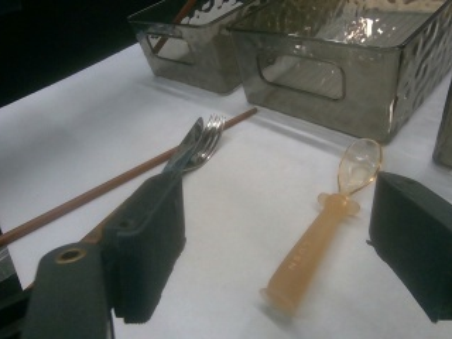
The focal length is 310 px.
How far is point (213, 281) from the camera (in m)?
0.182
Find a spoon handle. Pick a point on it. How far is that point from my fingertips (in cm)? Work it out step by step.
Where the fingertips would meet: pixel (273, 193), depth ≈ 11.2 cm
Spoon handle: pixel (286, 288), depth ≈ 15.5 cm
Forward = object depth − fingertip depth = 15.5 − 11.2 = 4.3 cm
Right of the fingertips ≈ 1.0 cm
Down from the fingertips ≈ 5.2 cm
Distance = √(forward² + right² + down²) = √(4.3² + 1.0² + 5.2²) = 6.8 cm
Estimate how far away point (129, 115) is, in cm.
35.3
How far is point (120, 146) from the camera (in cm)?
30.9
